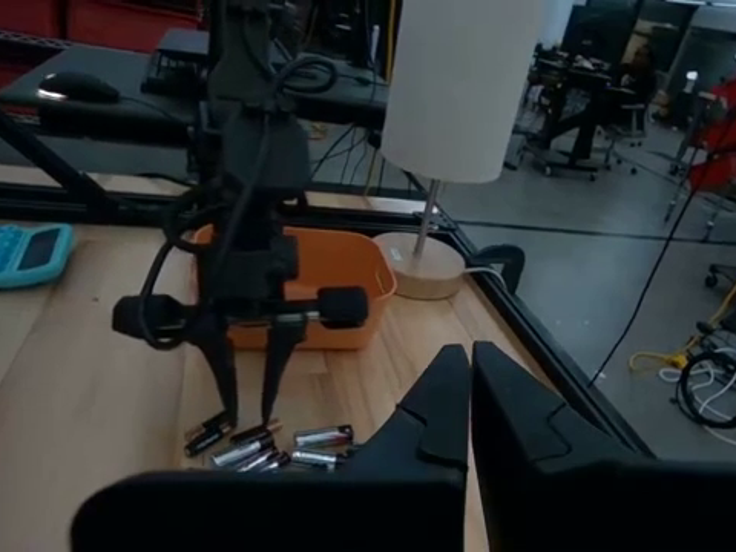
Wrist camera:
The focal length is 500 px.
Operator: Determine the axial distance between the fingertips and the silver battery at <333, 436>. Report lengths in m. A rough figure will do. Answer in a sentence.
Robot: Along the gripper's pointing direction, the silver battery at <333, 436> lies ahead of the fingertips by 0.25 m.
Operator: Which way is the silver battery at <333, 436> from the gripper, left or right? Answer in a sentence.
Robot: To line up with the silver battery at <333, 436>, the gripper must shift left.
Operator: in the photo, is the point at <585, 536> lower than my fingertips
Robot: Yes.
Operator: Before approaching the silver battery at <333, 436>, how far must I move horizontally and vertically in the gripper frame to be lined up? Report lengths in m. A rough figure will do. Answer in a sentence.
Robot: To line the gripper up with the silver battery at <333, 436> in its own frame, it should move 0.07 m to the left and 0.22 m down.
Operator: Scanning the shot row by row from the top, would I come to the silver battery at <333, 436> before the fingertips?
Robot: No.
